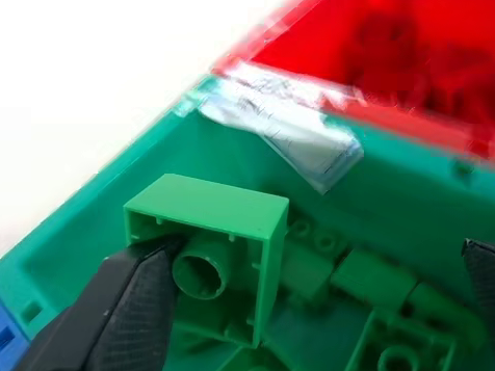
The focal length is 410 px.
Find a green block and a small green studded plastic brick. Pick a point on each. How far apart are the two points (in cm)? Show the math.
Green block: pixel (227, 267), depth ~ 9.5 cm
Small green studded plastic brick: pixel (397, 369), depth ~ 14.1 cm
Gap across the image ~ 6.5 cm
Depth gap = 14.1 - 9.5 = 4.6 cm
Distance = sqrt(gap across the image**2 + depth gap**2) = sqrt(6.5**2 + 4.6**2) = 8.0 cm
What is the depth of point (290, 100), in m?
0.156
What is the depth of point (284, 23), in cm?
18.8
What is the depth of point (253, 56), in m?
0.181
